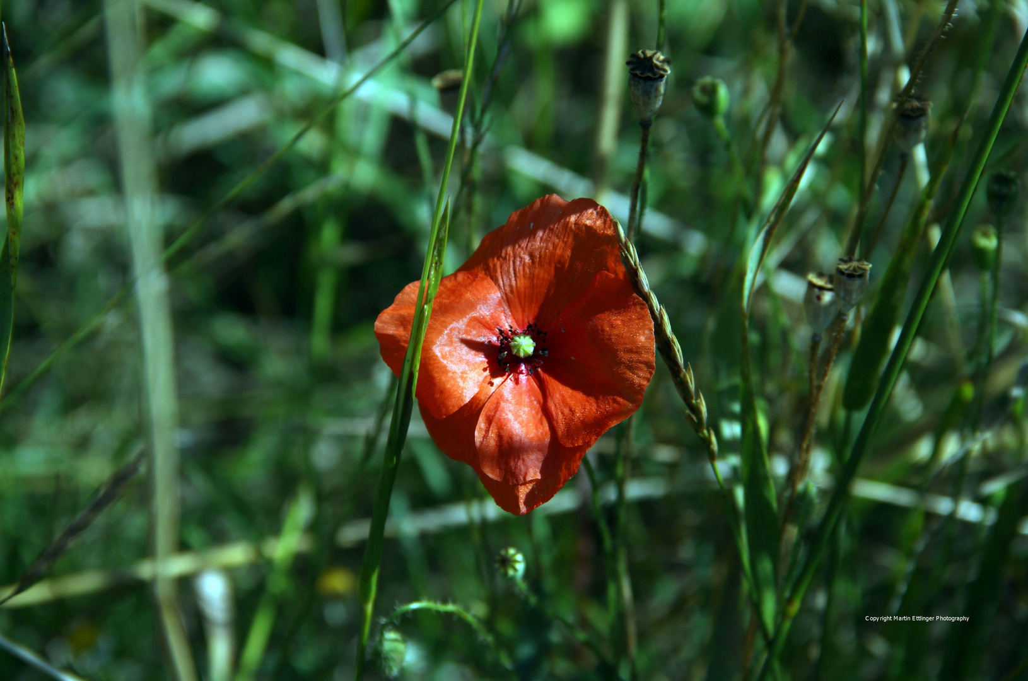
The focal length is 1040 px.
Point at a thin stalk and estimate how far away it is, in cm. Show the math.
Pixel: (622, 543)
Opposite edges: (626, 420), (632, 677)
Span in pixels = √((632 - 626)² + (677 - 420)²) = 257 px
Actual span ≈ 6.2 cm
Depth = focal length × actual span / span in pixels = 1040 × 6.2 / 257 = 25.1 cm
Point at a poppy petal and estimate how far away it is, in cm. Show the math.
Pixel: (597, 360)
Opposite edges: (572, 445), (622, 279)
Span in pixels = √((622 - 572)² + (445 - 279)²) = 173 px
Actual span ≈ 3.8 cm
Depth = focal length × actual span / span in pixels = 1040 × 3.8 / 173 = 22.8 cm
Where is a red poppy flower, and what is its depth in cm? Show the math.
Pixel: (530, 349)
Opposite edges: (486, 487), (579, 200)
Span in pixels = √((579 - 486)² + (487 - 200)²) = 302 px
Actual span ≈ 6.7 cm
Depth = focal length × actual span / span in pixels = 1040 × 6.7 / 302 = 23.1 cm
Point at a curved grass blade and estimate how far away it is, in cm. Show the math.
Pixel: (752, 439)
Opposite edges: (761, 623), (839, 106)
Span in pixels = √((839 - 761)² + (623 - 106)²) = 523 px
Actual span ≈ 11.7 cm
Depth = focal length × actual span / span in pixels = 1040 × 11.7 / 523 = 23.3 cm
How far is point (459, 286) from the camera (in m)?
0.23
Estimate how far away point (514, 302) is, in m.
0.25
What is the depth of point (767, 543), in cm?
23.6
